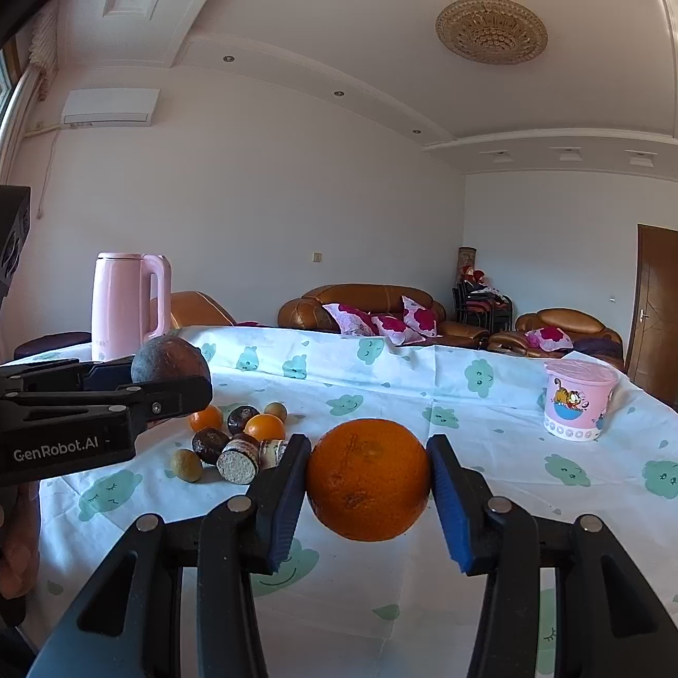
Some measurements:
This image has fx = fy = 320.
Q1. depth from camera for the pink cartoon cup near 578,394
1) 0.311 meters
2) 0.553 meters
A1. 1

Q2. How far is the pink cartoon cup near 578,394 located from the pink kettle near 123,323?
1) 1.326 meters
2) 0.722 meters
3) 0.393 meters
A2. 2

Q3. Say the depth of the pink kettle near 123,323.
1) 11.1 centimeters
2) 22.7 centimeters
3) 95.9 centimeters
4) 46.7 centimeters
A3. 4

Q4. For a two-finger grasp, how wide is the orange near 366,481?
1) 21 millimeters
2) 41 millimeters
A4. 2

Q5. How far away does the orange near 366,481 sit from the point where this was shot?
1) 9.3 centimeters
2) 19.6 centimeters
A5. 1

